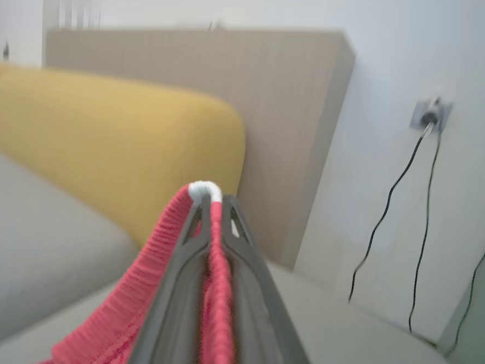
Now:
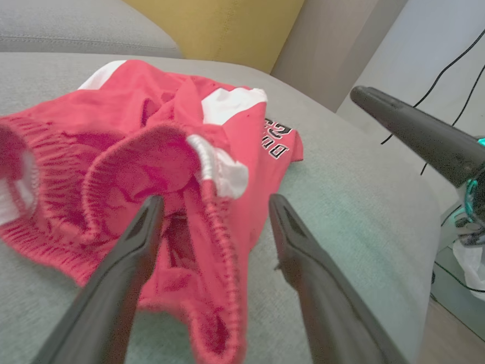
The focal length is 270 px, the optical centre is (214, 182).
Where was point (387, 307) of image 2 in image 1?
out of view
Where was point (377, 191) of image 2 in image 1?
out of view
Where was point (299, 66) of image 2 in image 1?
[258, 214]
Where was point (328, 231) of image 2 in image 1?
out of view
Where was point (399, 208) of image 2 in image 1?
out of view
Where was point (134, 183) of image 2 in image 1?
out of view
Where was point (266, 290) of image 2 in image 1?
out of view
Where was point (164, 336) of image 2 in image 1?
out of view
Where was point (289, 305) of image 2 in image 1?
out of view
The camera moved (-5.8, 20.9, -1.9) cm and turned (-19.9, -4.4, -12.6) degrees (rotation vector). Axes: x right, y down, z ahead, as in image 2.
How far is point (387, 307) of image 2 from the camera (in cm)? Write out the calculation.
Match in image 1: out of view, so can't triangulate
Depth by eye ≈ 20.8 cm
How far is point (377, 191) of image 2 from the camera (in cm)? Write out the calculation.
Match in image 1: out of view, so can't triangulate
Depth by eye ≈ 34.0 cm
